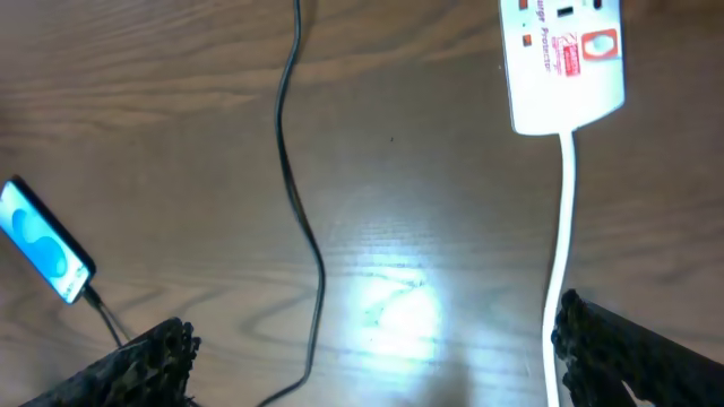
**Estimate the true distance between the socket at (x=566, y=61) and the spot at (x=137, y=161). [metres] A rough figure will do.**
0.39 metres

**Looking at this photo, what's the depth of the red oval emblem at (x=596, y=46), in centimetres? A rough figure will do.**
22 centimetres

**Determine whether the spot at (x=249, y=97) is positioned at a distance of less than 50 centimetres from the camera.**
yes

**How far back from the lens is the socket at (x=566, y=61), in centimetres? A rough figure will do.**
22 centimetres

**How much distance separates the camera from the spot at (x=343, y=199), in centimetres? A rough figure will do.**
32 centimetres

